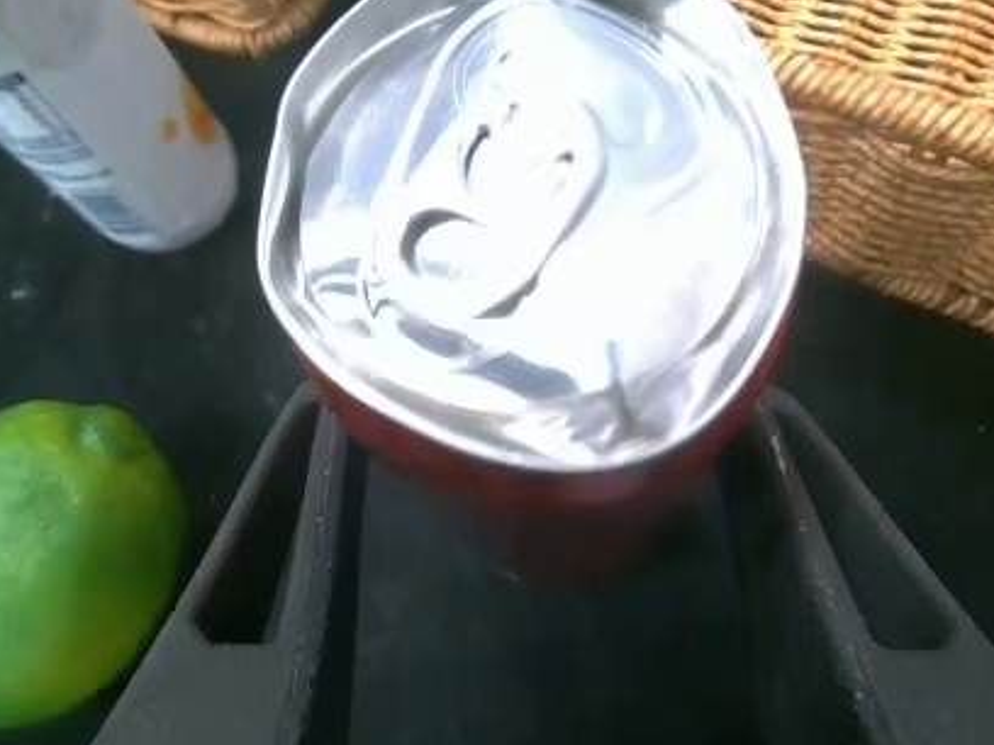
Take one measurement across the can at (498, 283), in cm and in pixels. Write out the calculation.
Real size ~ 6.3 cm
Opposite edges: (264, 283), (795, 283)
Size in the image = 795 - 264 = 531 px
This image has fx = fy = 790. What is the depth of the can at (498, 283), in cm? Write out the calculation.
Distance = focal length * real size / size in the image = 790 * 6.3 / 531 = 9.4 cm
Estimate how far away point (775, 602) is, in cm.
10.9
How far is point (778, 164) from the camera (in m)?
0.09
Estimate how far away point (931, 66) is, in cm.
22.5
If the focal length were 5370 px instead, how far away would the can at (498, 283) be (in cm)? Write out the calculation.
Distance = focal length * real size / size in the image = 5370 * 6.3 / 531 = 63.7 cm
